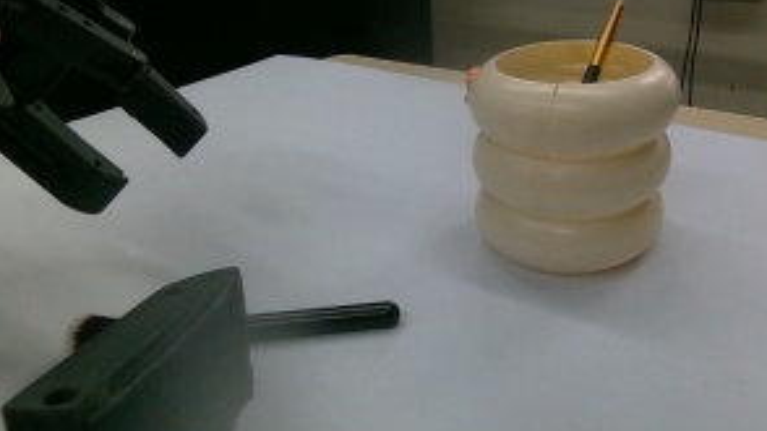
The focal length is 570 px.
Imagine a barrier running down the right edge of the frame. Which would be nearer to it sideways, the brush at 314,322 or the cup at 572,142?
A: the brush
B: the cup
B
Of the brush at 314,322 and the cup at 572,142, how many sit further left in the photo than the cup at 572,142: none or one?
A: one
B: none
A
